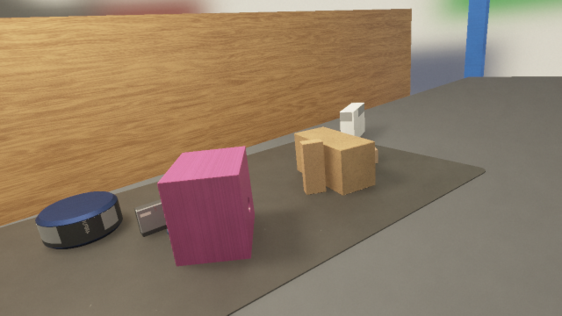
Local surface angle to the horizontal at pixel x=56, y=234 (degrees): 90 deg
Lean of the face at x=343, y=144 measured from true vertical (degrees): 89 deg
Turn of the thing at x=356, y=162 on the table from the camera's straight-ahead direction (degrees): 24 deg
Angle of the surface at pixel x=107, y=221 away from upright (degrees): 0 deg
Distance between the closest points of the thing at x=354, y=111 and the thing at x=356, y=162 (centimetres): 11.1 cm
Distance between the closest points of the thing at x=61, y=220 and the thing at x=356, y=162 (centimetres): 25.3 cm
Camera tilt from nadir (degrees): 72 deg
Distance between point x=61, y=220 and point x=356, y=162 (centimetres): 33.9 cm
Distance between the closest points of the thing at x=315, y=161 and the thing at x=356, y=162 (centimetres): 0.5 cm
